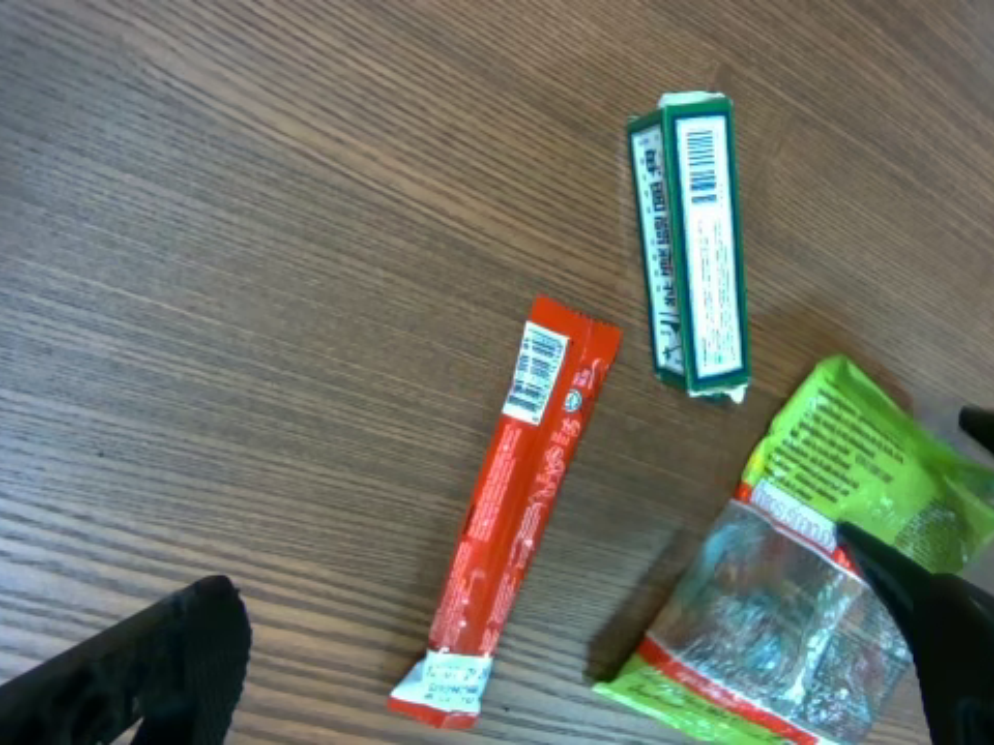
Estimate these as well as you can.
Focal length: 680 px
The gap between the jaw tips and the red stick pack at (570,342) is about 15.0 centimetres.
Ignoring sideways offset, the snack bag at (769,663) is ahead of the fingertips along the tool axis by 12.1 centimetres.
Going by the hand-eye camera, the hand must shift toward the snack bag at (769,663) down.
The horizontal offset in the image from the tool tip to the snack bag at (769,663) is 7.5 centimetres to the right.
